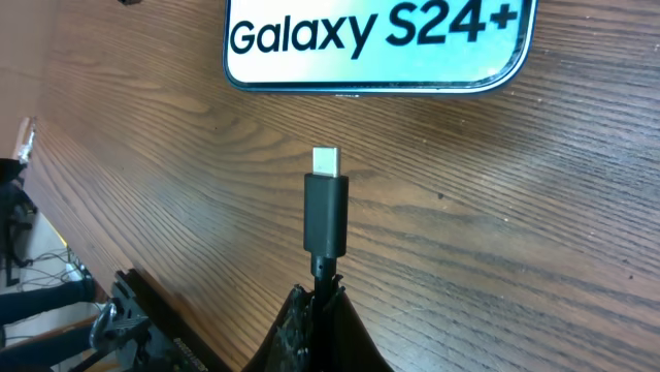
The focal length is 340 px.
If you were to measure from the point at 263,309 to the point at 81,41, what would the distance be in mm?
501

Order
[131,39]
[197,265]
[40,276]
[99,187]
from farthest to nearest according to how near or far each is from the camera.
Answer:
[40,276] > [99,187] > [131,39] > [197,265]

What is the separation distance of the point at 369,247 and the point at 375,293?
1.19 inches

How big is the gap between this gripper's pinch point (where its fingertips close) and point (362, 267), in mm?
133

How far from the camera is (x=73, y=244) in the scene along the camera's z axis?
1.579 feet

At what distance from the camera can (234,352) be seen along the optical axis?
0.287m

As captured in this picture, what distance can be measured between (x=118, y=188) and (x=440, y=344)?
408mm

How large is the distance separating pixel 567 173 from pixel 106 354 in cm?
40.8

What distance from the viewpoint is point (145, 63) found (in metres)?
0.394

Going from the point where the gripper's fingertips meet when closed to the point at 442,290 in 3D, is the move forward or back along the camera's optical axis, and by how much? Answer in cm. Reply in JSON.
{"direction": "forward", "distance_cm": 10.0}

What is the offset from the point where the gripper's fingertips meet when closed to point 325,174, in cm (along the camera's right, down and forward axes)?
(0.0, -3.8, -0.7)

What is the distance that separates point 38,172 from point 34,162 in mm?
31

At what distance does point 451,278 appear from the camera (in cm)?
19.2

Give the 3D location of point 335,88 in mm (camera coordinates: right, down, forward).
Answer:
(2, -22, 78)

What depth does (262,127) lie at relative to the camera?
0.282m

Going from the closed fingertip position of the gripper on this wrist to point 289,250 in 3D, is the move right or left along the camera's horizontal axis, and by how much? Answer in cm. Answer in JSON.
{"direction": "left", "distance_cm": 2.9}

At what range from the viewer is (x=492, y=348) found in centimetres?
17.9

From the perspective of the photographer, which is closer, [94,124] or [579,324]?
[579,324]

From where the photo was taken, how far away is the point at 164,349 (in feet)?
0.970

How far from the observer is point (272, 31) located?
3.34 inches

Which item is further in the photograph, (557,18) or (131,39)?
(131,39)

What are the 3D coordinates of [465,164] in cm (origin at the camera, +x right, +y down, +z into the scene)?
(7.9, -1.1, 19.1)

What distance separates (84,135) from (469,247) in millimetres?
532

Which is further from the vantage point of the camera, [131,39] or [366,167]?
[131,39]

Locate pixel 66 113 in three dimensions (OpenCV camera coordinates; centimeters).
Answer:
(-40.9, -11.2, 51.8)

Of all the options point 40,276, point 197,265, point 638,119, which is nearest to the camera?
point 638,119

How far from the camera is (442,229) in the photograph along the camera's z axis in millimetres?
197
